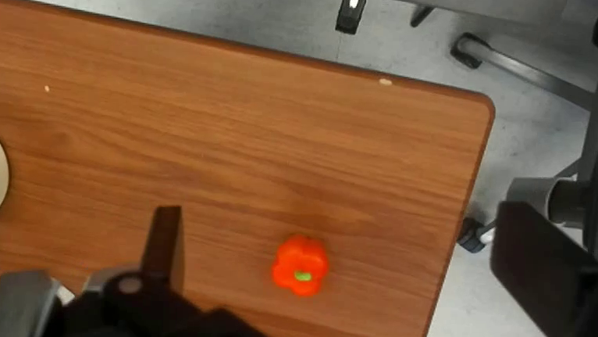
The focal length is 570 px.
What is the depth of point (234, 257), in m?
0.564
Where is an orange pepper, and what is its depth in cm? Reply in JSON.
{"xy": [298, 266], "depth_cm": 50.6}
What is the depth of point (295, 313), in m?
0.564
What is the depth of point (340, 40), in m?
1.207
